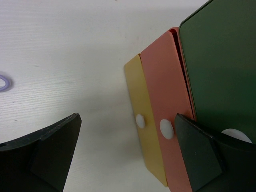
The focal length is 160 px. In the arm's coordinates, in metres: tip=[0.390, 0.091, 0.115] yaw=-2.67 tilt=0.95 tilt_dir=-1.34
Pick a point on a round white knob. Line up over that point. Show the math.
Round white knob: pixel (140, 120)
Spot straight below the gripper: (105, 112)
Gap right in the image ≈ 0.044 m
Gap up in the image ≈ -0.011 m
Image right, in the arm's axes = (cos(yaw), sin(yaw)) = (cos(-2.67), sin(-2.67)) = (-0.891, -0.454)
Image up, in the arm's axes = (-sin(yaw), cos(yaw)) = (0.454, -0.891)
Move = gap right × image right + gap up × image up = 0.044 × (-0.891, -0.454) + (-0.011) × (0.454, -0.891) = (-0.044, -0.010) m
Goal = tip + move = (0.390, 0.091) + (-0.044, -0.010) = (0.346, 0.081) m
Distance to move = √((-0.044)² + (-0.010)²) = 0.045 m
Lined up before moving (within 0.02 m)? 0.045 ≥ 0.02, so no
